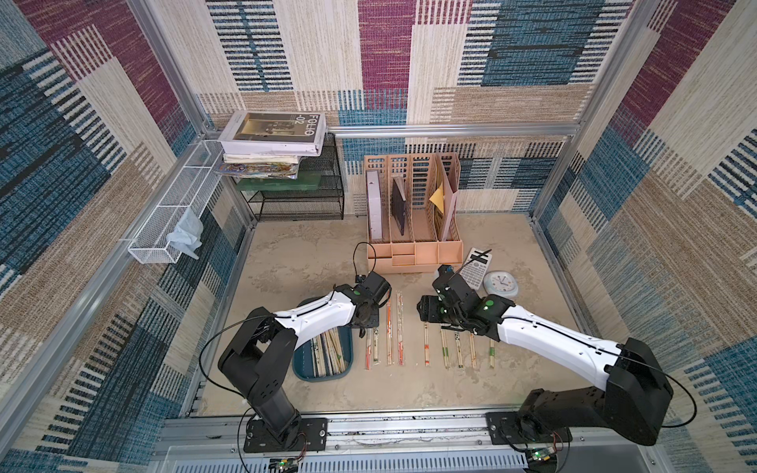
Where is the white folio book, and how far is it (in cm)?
(293, 134), 84.7 cm
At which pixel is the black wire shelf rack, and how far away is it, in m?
(327, 203), 1.222 m
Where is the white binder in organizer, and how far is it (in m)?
(373, 188), 1.039 m
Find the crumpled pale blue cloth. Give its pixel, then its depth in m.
(187, 236), 0.676 m
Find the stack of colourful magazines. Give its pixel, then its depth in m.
(239, 166), 0.839 m
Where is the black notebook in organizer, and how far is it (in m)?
(398, 191), 1.069 m
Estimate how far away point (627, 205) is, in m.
0.806
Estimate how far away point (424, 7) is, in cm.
72.0
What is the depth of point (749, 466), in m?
0.558
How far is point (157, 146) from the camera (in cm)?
76.8
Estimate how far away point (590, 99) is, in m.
0.903
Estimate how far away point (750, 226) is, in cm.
53.9
